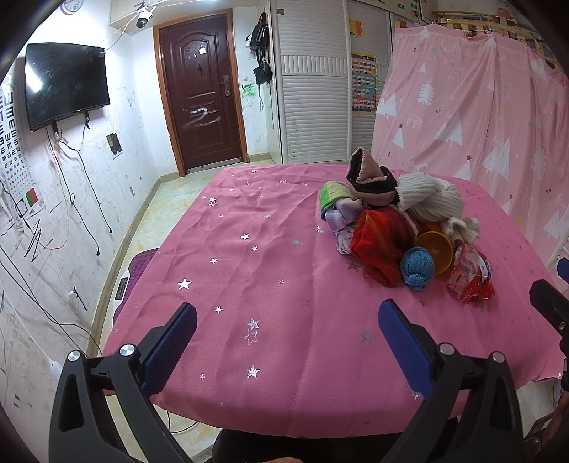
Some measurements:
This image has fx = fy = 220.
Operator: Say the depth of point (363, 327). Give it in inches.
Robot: 5.9 in, roughly.
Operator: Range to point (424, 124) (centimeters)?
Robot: Its depth is about 108.3 cm.
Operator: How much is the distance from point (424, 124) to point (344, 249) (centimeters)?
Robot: That's roughly 146.5 cm.
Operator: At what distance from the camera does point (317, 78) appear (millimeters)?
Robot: Its depth is about 1618 mm.
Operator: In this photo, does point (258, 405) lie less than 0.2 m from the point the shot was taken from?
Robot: Yes
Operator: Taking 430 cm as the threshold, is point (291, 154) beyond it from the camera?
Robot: No
